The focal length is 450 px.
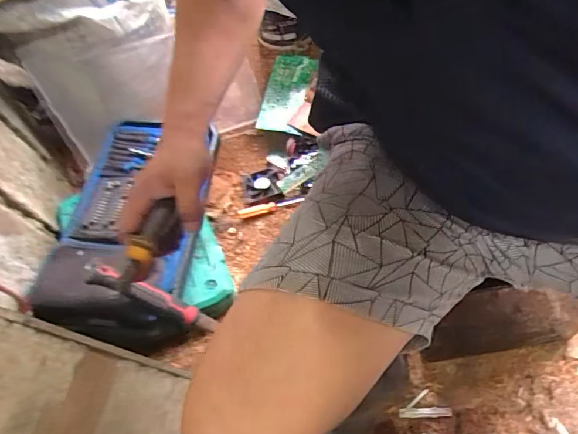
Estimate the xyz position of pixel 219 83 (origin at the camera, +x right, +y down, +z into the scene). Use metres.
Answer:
(-0.070, -0.137, 0.472)

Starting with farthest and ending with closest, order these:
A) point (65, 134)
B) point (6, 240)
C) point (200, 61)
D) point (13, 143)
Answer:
point (65, 134)
point (13, 143)
point (6, 240)
point (200, 61)

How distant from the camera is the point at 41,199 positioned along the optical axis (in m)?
0.910

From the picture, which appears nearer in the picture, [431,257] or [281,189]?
[431,257]

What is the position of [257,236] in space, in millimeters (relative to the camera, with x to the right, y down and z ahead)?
(-62, 40, 924)

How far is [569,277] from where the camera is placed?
1.283 ft

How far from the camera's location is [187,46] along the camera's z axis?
0.468 meters

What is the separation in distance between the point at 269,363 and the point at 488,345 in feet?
1.938

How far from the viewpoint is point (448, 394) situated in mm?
716

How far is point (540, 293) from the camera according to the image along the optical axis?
2.581ft

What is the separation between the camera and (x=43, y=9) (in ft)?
2.791

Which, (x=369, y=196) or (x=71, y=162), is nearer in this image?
(x=369, y=196)

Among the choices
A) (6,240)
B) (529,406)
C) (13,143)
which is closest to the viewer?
(529,406)

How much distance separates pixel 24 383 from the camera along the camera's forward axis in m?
0.522

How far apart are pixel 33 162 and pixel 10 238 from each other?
9.50 inches

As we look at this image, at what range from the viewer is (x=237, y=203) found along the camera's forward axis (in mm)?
971

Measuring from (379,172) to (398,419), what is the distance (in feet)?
1.636

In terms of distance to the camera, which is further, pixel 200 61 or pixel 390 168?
pixel 200 61

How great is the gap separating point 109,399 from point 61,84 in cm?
78.6

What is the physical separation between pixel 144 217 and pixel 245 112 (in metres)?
0.664

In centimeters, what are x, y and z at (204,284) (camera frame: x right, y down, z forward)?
(-14.5, 11.9, 80.3)

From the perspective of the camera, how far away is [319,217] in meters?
0.367

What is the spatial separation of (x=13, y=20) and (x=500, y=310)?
100.6 centimetres
